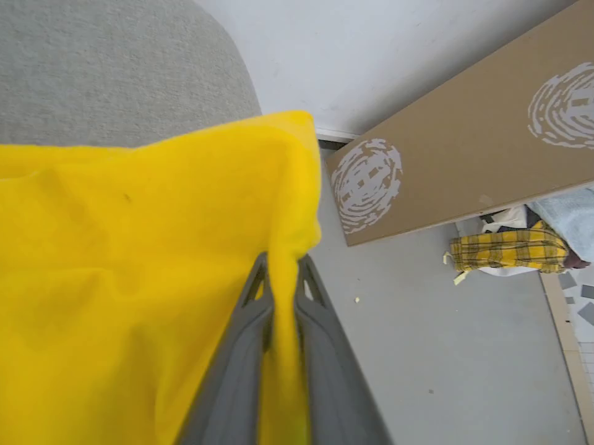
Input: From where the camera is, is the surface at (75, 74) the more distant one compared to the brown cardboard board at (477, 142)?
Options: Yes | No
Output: No
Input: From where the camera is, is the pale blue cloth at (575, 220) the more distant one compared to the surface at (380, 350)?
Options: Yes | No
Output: Yes
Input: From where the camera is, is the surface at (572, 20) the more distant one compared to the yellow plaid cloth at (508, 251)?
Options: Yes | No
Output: No
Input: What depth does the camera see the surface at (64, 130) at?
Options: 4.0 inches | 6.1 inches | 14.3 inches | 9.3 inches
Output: 6.1 inches
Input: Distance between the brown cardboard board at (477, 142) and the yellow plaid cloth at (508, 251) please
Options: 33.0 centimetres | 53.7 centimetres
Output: 53.7 centimetres
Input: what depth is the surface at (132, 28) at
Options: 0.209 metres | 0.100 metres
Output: 0.209 metres
